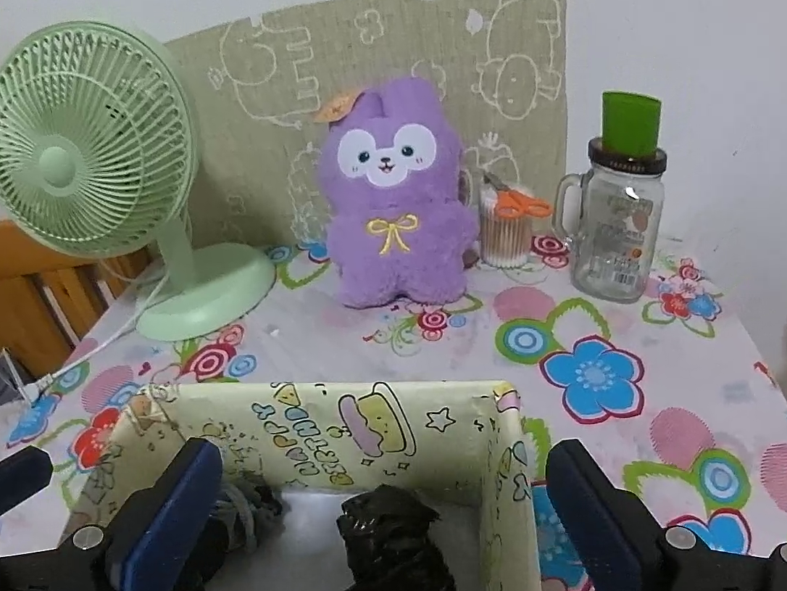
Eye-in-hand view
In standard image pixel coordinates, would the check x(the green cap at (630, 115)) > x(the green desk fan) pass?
yes

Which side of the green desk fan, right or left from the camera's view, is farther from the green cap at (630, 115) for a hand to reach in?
left

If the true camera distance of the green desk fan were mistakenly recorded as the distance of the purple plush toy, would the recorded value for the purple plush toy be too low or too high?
too low

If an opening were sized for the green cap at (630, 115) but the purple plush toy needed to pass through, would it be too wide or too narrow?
too narrow

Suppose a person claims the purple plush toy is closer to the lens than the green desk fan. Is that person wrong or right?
wrong

